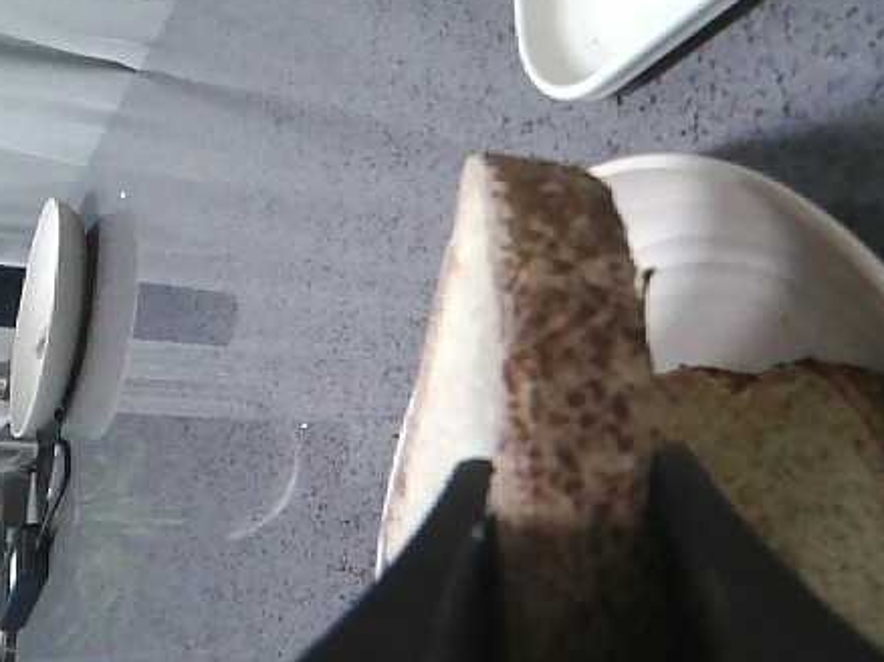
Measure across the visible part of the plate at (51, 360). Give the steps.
True span ≈ 19.8 cm
Edges: (34, 433), (62, 204)
Span in pixels = sqrt((62 - 34)^2 + (433 - 204)^2) = 231 px
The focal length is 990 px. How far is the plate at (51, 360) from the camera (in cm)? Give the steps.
Distance from the camera = focal length * true span / span in pixels = 990 * 19.8 / 231 = 84.9 cm
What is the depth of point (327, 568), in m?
0.353
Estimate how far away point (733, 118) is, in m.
0.218
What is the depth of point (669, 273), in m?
0.210
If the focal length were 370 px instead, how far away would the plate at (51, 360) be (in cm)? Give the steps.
Distance from the camera = focal length * true span / span in pixels = 370 * 19.8 / 231 = 31.7 cm
